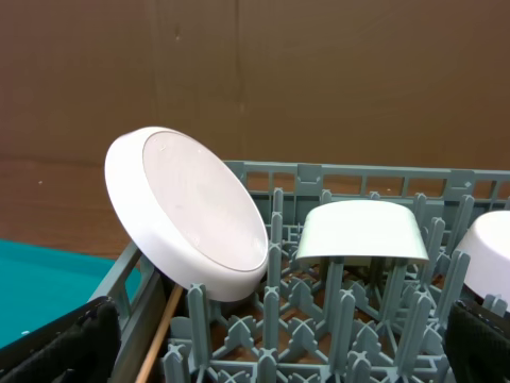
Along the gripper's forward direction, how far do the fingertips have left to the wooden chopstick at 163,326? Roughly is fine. 14 cm
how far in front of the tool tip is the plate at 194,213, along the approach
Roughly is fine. 18 cm
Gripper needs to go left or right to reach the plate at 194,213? left
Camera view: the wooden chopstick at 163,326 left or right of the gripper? left
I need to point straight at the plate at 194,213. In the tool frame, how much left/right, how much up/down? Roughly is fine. left: 7 cm / down: 7 cm
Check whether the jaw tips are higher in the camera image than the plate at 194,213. no
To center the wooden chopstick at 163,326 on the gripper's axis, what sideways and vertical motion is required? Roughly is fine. left: 10 cm / down: 15 cm
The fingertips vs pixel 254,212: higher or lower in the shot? lower
